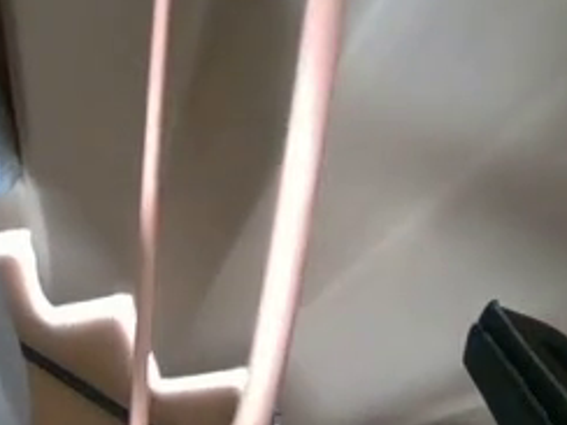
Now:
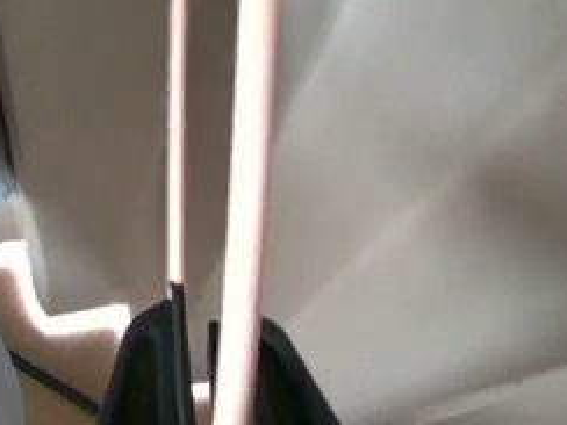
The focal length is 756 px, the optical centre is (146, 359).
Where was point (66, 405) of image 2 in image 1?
[73, 394]
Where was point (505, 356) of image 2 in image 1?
hidden
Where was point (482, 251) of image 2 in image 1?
[494, 250]
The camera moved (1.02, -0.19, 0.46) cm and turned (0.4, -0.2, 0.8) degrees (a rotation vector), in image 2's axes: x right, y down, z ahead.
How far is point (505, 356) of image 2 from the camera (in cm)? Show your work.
In image 1: hidden, so can't triangulate
Depth by eye ≈ 50.2 cm
